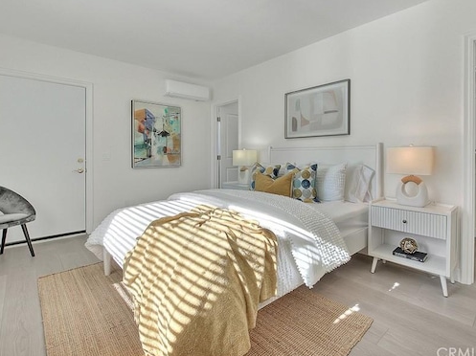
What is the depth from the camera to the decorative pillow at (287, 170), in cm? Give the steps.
Edges: (277, 176), (297, 167)
Actual span across the view ≈ 25.8 cm
Span in the image = √((297 - 277)² + (176 - 167)²) = 22 px
Focal length ≈ 260 px
Depth = focal length × actual span / span in the image = 260 × 25.8 / 22 = 304.9 cm
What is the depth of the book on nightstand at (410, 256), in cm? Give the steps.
Edges: (392, 251), (426, 258)
Actual span across the view ≈ 29.4 cm
Span in the image = √((426 - 392)² + (258 - 251)²) = 35 px
Depth = focal length × actual span / span in the image = 260 × 29.4 / 35 = 218.4 cm
